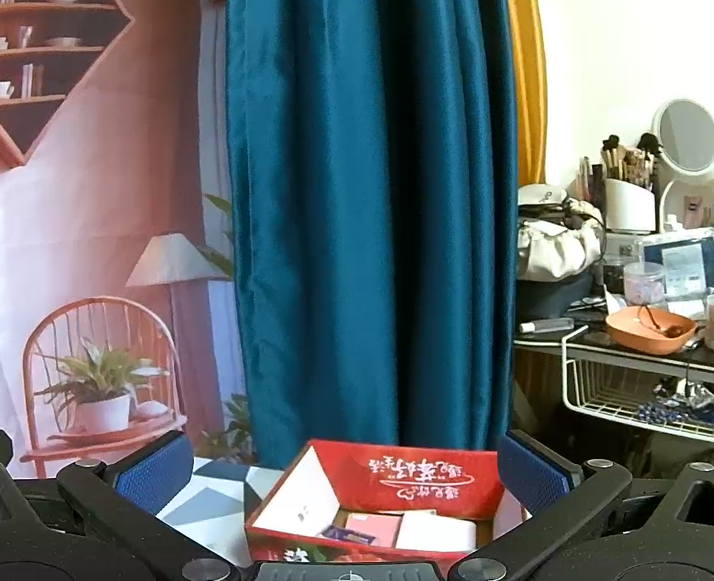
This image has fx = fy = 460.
Measured from the camera, the surface at (290, 318) is 71 cm away.
Along the camera's viewing axis, the surface at (433, 287) is 68 cm out.
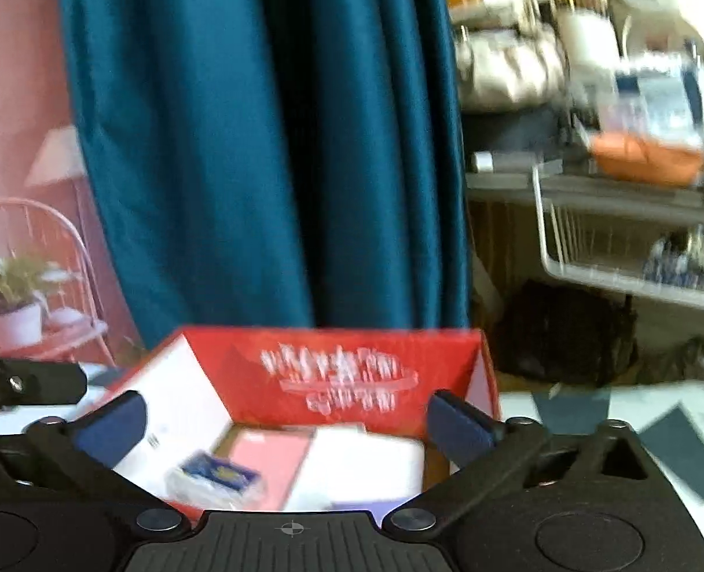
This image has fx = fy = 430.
Measured from the camera, the surface at (48, 151) is 75 cm away.
Along the camera's viewing axis, the surface at (531, 319) is 81 cm out.
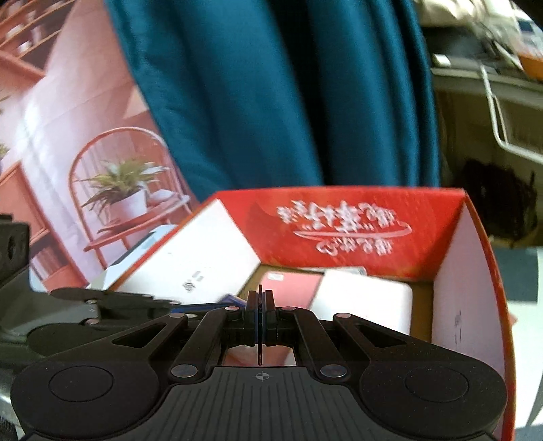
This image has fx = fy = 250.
Measured from the camera, the surface at (212, 35) is 23 cm away.
Along the camera's viewing axis, the surface at (390, 240) is 24 cm out.
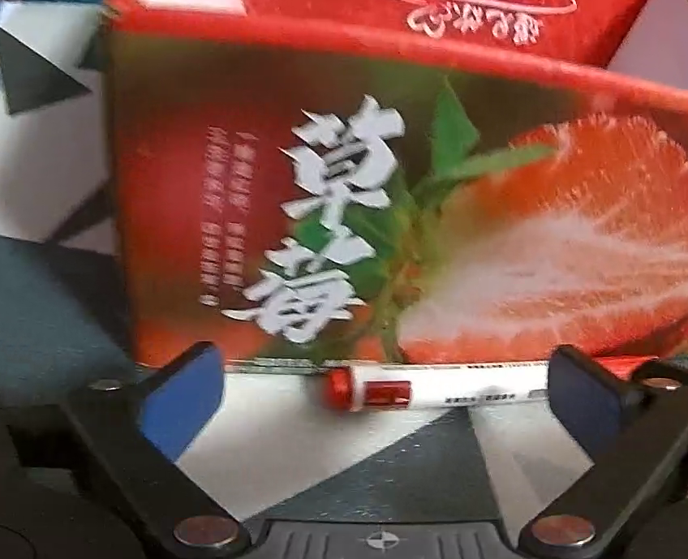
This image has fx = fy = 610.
Measured from the camera, the surface at (195, 118) is 14 cm away.
Along the camera's viewing axis, the surface at (535, 430) is 22 cm out.
